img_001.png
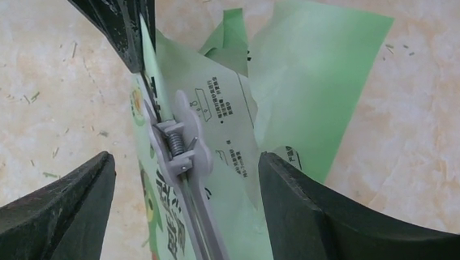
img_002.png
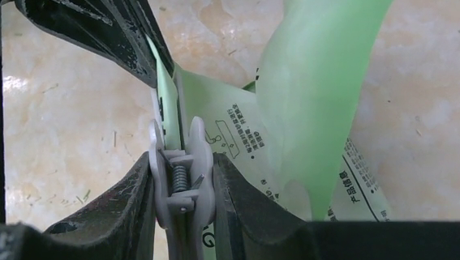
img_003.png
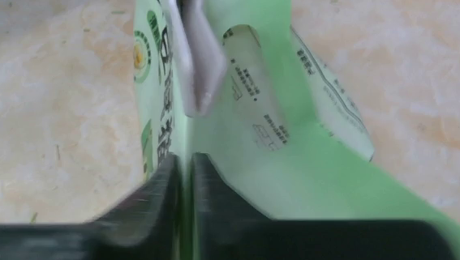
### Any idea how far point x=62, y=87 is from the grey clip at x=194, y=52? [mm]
261

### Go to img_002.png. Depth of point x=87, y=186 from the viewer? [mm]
335

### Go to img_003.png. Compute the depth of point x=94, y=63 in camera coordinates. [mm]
348

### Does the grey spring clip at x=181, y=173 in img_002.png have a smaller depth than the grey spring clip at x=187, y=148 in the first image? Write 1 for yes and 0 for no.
1

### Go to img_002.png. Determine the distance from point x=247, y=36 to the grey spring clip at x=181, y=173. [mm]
223

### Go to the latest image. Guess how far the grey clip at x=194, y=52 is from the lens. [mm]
128

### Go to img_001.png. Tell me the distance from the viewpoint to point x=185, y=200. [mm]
154

